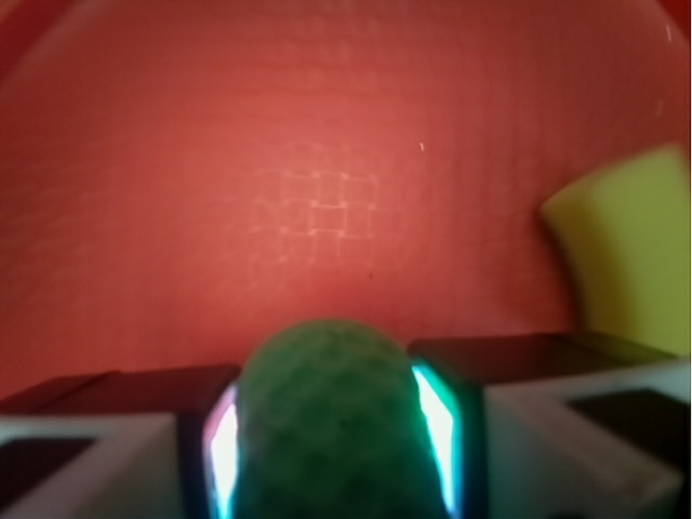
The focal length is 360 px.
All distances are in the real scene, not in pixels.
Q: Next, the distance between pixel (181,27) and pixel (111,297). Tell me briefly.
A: 8.7 cm or so.
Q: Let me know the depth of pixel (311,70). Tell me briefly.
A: Close to 10.6 cm.
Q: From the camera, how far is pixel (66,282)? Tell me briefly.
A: 10.9 cm.
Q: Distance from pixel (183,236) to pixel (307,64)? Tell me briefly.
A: ~6.4 cm
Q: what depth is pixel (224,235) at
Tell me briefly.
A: Around 10.7 cm.
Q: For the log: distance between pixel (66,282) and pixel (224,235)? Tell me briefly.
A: Just about 5.4 cm.
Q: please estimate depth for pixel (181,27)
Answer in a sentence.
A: Pixel (181,27) sits about 10.6 cm away.
